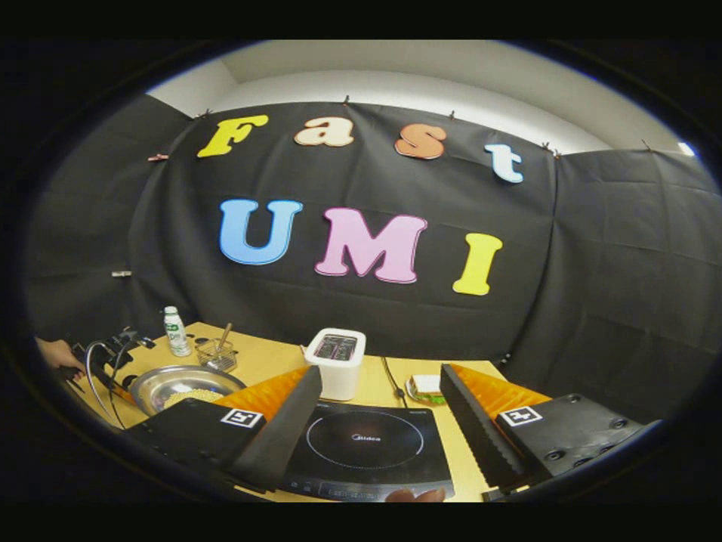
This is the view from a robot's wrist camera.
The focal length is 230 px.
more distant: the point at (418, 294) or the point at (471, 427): point at (418, 294)
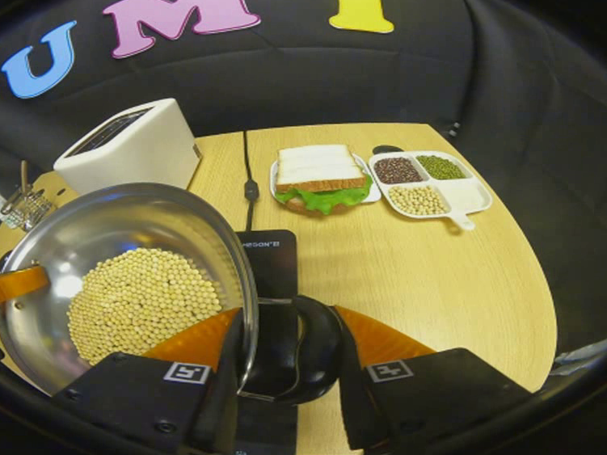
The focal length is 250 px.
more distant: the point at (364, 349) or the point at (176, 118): point at (176, 118)
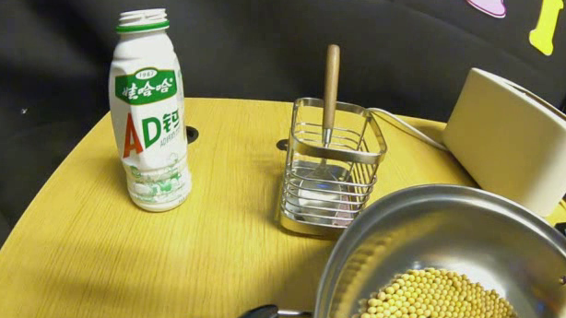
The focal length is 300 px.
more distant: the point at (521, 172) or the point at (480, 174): point at (480, 174)
